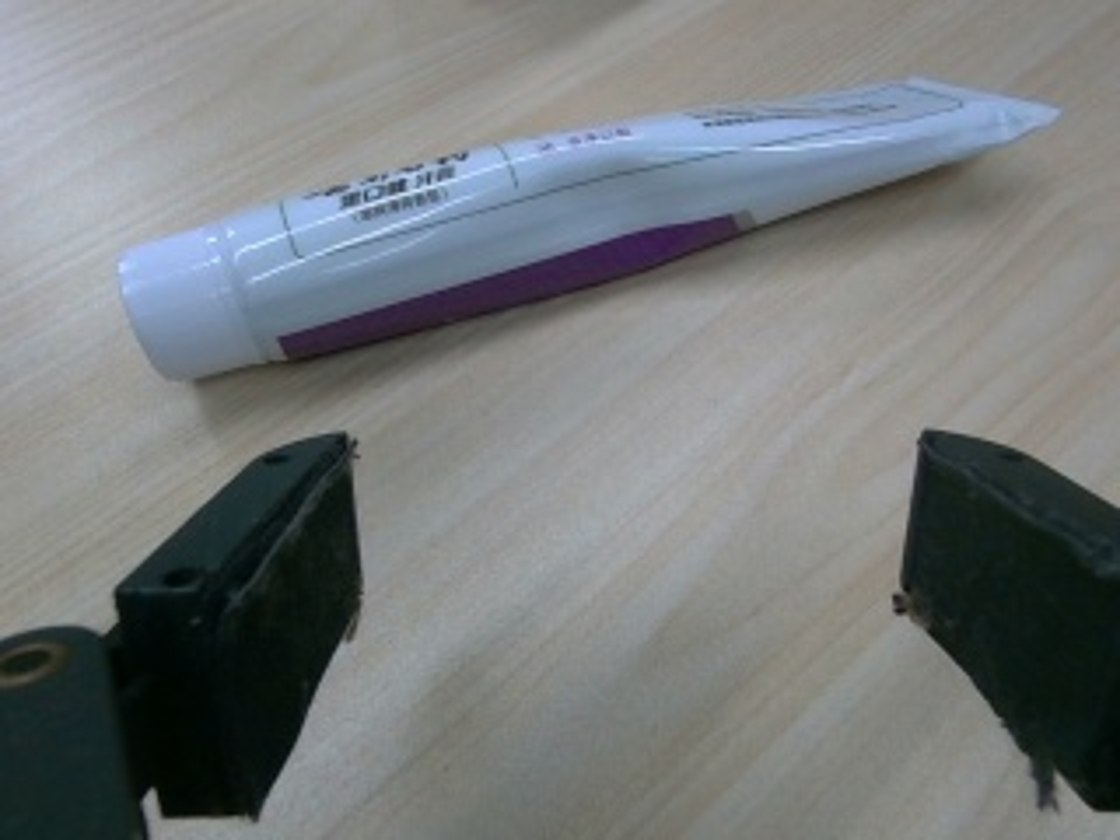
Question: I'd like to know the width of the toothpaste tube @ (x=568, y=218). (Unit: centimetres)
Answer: 3.1 cm

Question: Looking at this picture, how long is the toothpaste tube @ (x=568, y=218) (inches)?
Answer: 7.5 in

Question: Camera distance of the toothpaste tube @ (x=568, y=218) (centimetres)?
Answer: 15.4 cm

